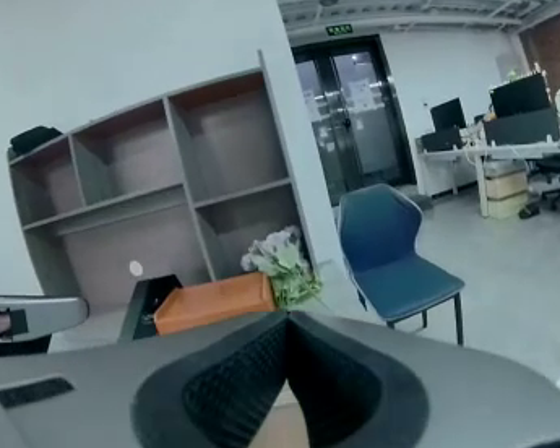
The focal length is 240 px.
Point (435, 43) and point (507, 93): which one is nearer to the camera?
point (507, 93)
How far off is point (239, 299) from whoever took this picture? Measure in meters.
0.5 meters
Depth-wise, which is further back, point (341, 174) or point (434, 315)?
point (341, 174)
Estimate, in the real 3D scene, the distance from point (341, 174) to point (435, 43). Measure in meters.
2.7 meters
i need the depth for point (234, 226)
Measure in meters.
0.7 meters
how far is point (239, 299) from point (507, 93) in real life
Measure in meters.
2.6 meters
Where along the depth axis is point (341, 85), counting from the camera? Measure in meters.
3.0 meters
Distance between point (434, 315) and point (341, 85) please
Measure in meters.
3.1 meters
